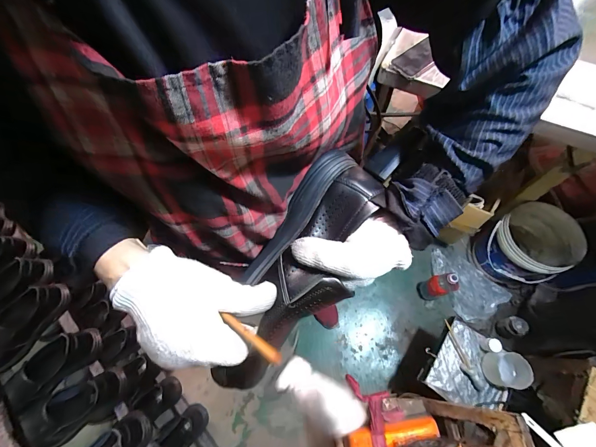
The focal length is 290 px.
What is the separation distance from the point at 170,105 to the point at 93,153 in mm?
91

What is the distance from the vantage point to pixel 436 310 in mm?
1184

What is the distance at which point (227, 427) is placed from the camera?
1.07 meters

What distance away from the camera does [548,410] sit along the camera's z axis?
3.173 feet

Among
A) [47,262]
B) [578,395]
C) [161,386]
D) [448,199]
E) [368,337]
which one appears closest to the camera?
[448,199]

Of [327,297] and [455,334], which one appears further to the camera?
[455,334]

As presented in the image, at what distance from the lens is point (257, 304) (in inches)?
10.23

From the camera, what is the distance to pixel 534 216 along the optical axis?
1.24 m

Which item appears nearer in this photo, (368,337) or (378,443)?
(378,443)

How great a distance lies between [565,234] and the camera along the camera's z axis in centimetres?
111.5

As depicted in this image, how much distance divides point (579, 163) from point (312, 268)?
3.471ft

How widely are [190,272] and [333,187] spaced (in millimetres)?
160

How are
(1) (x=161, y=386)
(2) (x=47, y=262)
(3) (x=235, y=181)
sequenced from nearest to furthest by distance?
(3) (x=235, y=181), (2) (x=47, y=262), (1) (x=161, y=386)

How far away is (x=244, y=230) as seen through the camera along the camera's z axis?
11.13 inches

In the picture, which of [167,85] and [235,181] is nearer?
[167,85]

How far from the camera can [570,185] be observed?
1231mm

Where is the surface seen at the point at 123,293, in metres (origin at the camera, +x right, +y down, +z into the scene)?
(-0.135, 0.054, 0.224)

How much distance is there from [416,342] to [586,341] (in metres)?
0.52

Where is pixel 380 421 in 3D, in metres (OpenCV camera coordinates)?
(0.213, 0.511, 0.746)

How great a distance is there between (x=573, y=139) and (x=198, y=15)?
3.345ft

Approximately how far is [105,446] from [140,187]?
803mm

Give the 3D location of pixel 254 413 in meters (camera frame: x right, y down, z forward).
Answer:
(-0.163, 0.715, 1.087)

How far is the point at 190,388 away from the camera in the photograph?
46.06 inches
